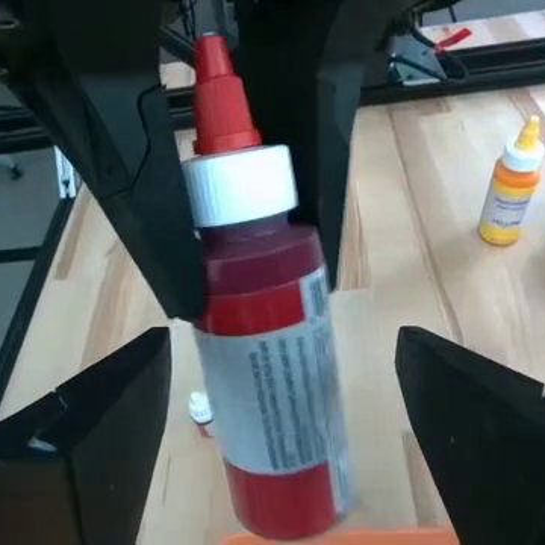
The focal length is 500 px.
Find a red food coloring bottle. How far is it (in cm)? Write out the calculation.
Location: (262, 327)
Edges: (208, 292), (326, 278)
Span in the image = √((326 − 208)² + (292 − 278)²) = 119 px
Actual span ≈ 2.7 cm
Distance from the camera = focal length × actual span ÷ span in the image = 500 × 2.7 ÷ 119 = 11.3 cm
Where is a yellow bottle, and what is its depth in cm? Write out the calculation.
Location: (515, 180)
Edges: (491, 243), (538, 117)
Span in the image = √((538 − 491)² + (243 − 117)²) = 134 px
Actual span ≈ 11.3 cm
Distance from the camera = focal length × actual span ÷ span in the image = 500 × 11.3 ÷ 134 = 42.2 cm
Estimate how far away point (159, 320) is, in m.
0.442
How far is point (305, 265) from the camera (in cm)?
10.8
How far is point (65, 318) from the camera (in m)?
0.461
